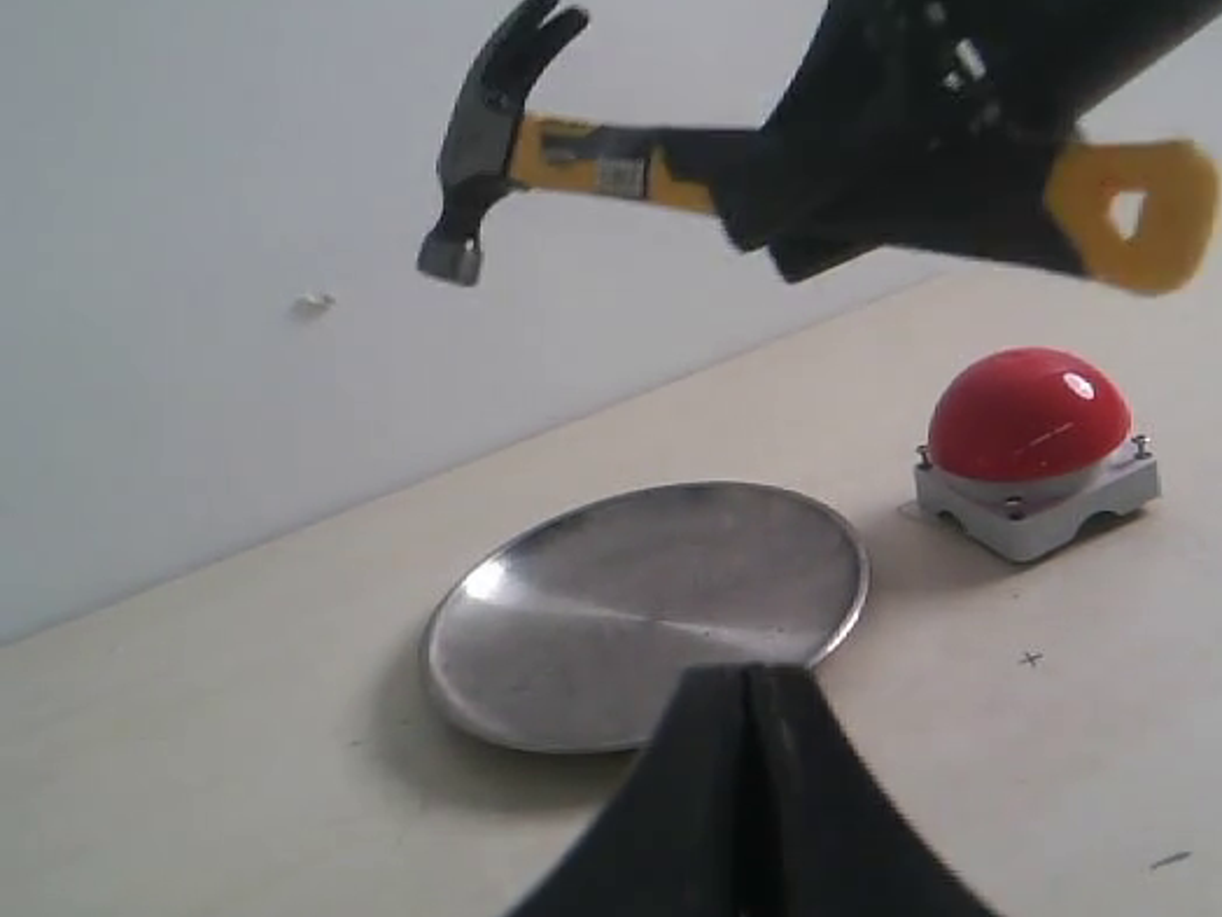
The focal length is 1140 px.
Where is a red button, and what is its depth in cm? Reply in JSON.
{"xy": [1034, 414], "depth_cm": 50.3}
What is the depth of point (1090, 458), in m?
0.504
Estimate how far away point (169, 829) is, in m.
0.459
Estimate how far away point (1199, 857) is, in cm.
35.4
